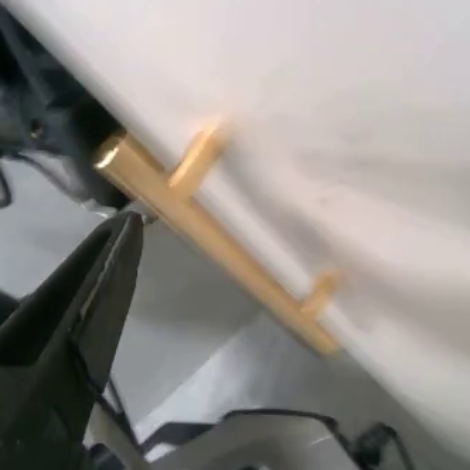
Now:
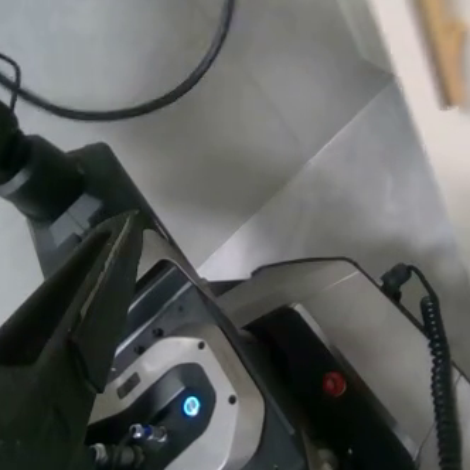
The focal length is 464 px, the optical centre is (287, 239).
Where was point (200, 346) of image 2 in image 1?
out of view
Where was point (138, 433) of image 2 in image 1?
out of view
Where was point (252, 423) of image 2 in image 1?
out of view
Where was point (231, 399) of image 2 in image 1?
out of view
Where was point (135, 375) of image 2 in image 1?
out of view
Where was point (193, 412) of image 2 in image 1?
out of view
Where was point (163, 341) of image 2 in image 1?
out of view
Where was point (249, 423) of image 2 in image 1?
out of view
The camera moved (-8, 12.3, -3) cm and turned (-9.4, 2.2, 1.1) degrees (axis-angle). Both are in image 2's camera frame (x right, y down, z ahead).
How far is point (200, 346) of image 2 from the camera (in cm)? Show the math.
In image 1: out of view, so can't triangulate
Depth ≈ 43.2 cm
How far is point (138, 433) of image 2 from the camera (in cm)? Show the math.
In image 1: out of view, so can't triangulate
Depth ≈ 39.9 cm
